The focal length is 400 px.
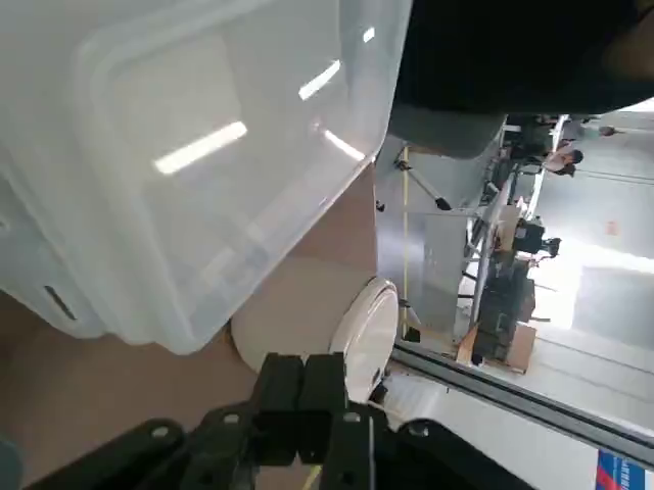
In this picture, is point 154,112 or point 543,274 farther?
point 543,274

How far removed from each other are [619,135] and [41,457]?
23.275 ft

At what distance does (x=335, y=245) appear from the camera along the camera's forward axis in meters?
0.568

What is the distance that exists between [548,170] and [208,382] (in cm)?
649.8

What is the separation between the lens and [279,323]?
365mm

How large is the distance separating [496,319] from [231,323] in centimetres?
410.9

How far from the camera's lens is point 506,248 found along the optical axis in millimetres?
3350

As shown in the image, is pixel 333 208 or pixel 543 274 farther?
pixel 543 274

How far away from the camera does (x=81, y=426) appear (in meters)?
0.282

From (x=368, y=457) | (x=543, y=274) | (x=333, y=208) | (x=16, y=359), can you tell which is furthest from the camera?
(x=543, y=274)

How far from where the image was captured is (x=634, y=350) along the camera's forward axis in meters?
4.394

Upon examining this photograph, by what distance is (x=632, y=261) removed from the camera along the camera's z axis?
4.788 m

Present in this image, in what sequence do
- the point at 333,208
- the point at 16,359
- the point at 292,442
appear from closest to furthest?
1. the point at 292,442
2. the point at 16,359
3. the point at 333,208

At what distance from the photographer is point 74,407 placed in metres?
0.274

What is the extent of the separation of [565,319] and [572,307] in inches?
6.77

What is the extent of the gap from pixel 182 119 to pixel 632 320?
564.0 centimetres

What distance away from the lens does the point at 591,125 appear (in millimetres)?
5779

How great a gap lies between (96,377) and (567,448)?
3958mm

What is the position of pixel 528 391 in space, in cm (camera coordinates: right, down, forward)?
(36.0, 25.8, 71.2)

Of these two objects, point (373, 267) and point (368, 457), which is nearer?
point (368, 457)

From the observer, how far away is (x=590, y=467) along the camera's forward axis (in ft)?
10.101

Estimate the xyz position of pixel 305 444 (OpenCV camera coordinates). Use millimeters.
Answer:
(-7, 56, 112)

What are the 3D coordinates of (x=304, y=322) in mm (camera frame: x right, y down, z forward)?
(-23, 65, 353)
